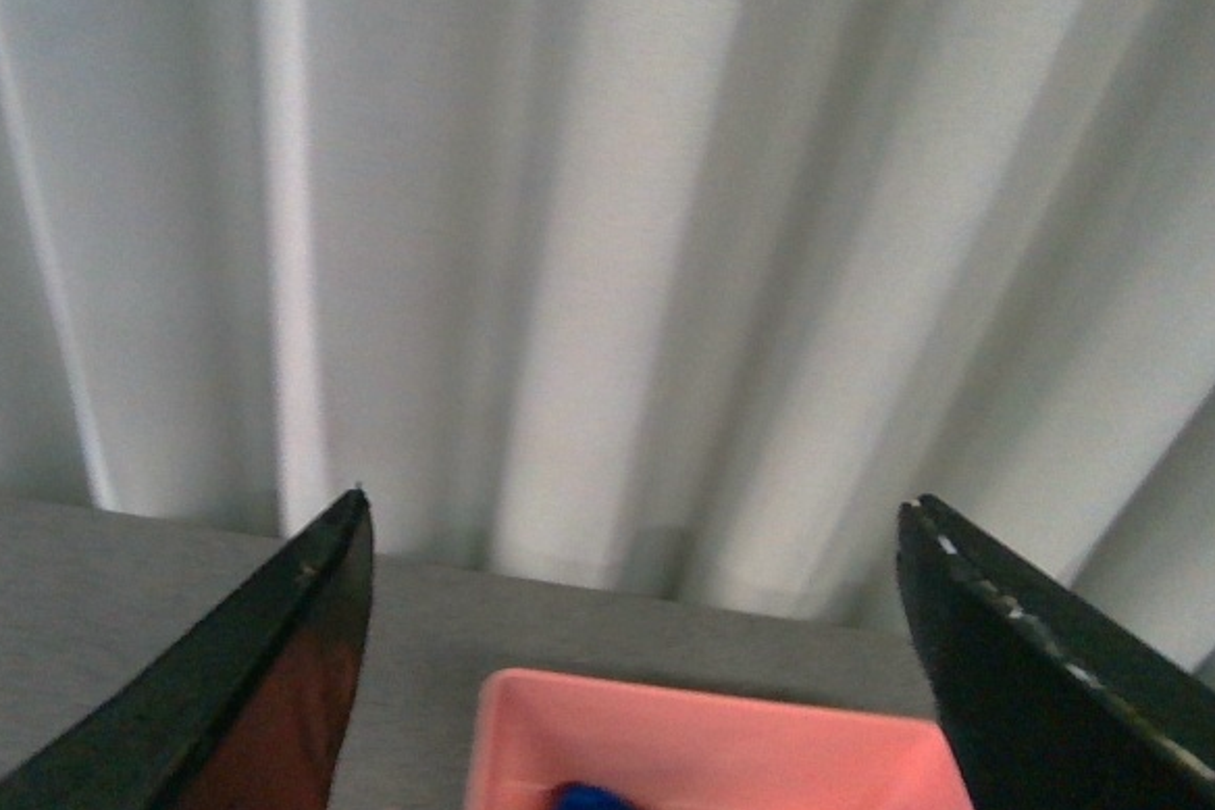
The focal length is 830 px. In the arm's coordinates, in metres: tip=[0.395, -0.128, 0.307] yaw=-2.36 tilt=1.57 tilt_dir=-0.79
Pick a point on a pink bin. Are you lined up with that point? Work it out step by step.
Pink bin: at (691, 756)
Where the gripper would land if lowered straight down: below the picture
Error right in the picture ≈ 0.122 m
Error up in the picture ≈ 0.205 m
Picture right, in the arm's axes = (cos(yaw), sin(yaw)) = (cos(-2.36), sin(-2.36)) = (-0.710, -0.704)
Picture up, in the arm's axes = (-sin(yaw), cos(yaw)) = (0.704, -0.710)
Move = error right × picture right + error up × picture up = 0.122 × (-0.710, -0.704) + 0.205 × (0.704, -0.710) = (0.058, -0.231) m
New position = tip + move = (0.395, -0.128) + (0.058, -0.231) = (0.453, -0.359) m
Distance to move = √(0.058² + (-0.231)²) = 0.238 m
Lined up (within 0.02 m)? 0.238 ≥ 0.02, so no
